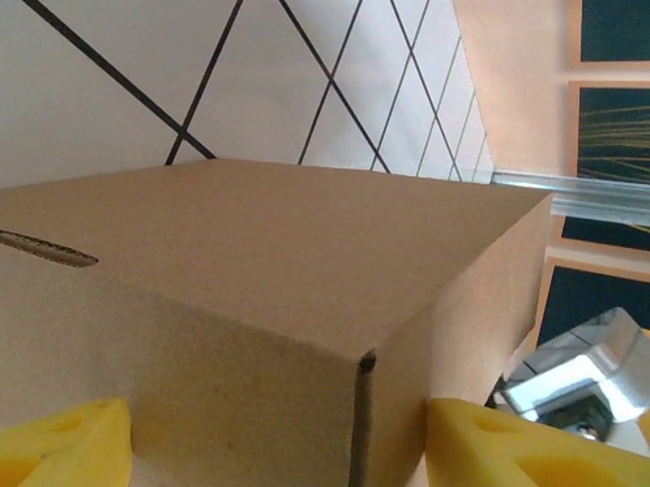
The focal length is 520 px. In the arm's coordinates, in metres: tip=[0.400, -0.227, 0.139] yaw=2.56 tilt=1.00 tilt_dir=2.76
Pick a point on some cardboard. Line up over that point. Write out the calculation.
Cardboard: pixel (276, 312)
Going straight down, the gripper lands at: (274, 422)
Error right in the picture ≈ -0.008 m
Error up in the picture ≈ 0.026 m
Picture right, in the arm's axes = (cos(yaw), sin(yaw)) = (cos(2.56), sin(2.56)) = (-0.836, 0.549)
Picture up, in the arm's axes = (-sin(yaw), cos(yaw)) = (-0.549, -0.836)
Move = error right · picture right + error up · picture up = -0.008 · (-0.836, 0.549) + 0.026 · (-0.549, -0.836) = (-0.008, -0.026) m
New position = tip + move = (0.400, -0.227) + (-0.008, -0.026) = (0.392, -0.253) m
Distance to move = √((-0.008)² + (-0.026)²) = 0.027 m
Lined up before the move (within 0.02 m)? 0.027 ≥ 0.02, so no
